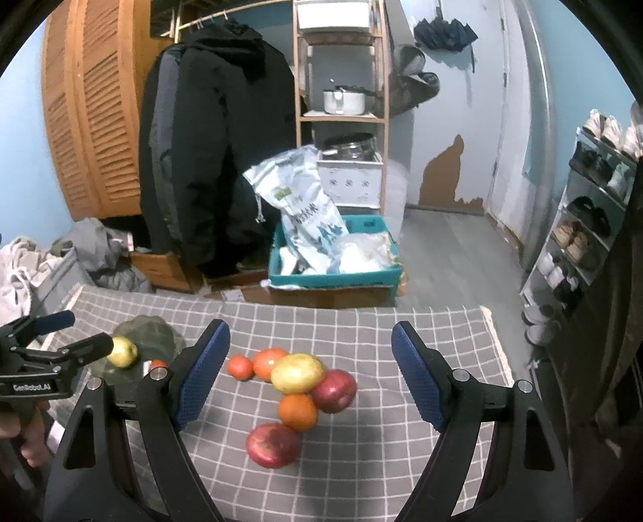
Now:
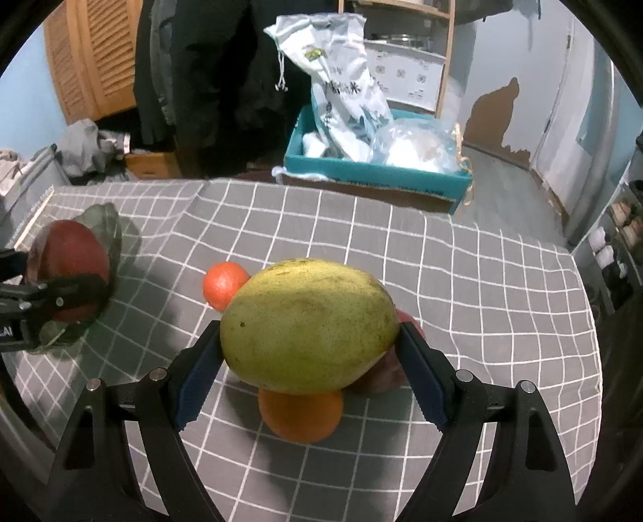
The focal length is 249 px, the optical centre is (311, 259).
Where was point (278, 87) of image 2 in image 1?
[258, 220]
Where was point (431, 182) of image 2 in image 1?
[372, 277]
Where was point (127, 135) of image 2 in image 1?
[129, 234]
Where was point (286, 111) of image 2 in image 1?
[265, 230]
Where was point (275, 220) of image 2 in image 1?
[270, 327]
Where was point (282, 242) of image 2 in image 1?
[276, 340]
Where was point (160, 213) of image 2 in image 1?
[195, 323]
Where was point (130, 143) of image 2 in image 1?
[133, 242]
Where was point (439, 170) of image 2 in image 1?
[378, 266]
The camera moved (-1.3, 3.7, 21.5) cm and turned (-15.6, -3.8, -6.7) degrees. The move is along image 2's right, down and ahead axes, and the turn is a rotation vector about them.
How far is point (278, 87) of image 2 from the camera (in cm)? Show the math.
Match in image 1: (258, 220)
Lens distortion: too large to triangulate
Depth: about 38.5 cm
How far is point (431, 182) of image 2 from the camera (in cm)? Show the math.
Match in image 1: (372, 277)
Lens distortion: too large to triangulate
Depth: about 38.9 cm
